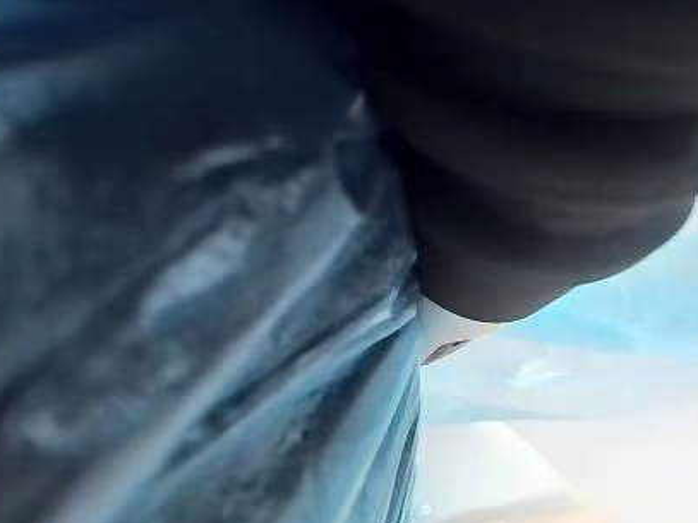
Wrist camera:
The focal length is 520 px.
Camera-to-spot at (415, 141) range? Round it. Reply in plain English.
Close to 0.07 meters.
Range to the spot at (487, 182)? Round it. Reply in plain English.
0.06 meters or so.
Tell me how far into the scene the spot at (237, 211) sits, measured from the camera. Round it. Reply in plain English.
I'd estimate 0.07 meters.
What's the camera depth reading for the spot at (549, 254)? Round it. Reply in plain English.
Approximately 0.07 meters.
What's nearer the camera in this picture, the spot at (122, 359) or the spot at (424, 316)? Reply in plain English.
The closer one is the spot at (122, 359).
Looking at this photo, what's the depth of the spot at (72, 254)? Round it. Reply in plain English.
It's about 0.06 meters away.
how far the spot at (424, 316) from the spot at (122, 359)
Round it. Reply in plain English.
That's roughly 0.05 meters.
